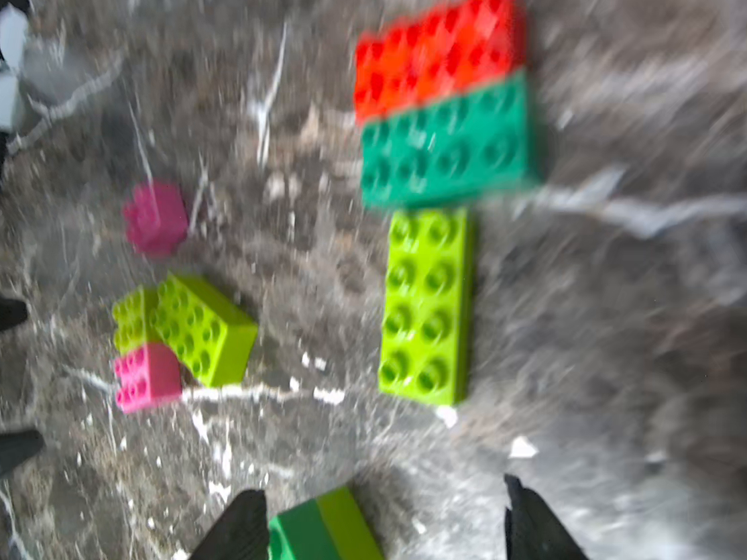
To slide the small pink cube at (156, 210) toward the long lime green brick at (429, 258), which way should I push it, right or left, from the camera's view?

Right.

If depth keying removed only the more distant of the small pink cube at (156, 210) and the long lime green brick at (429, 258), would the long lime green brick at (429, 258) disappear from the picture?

No.

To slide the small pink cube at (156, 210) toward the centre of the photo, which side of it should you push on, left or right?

Left.

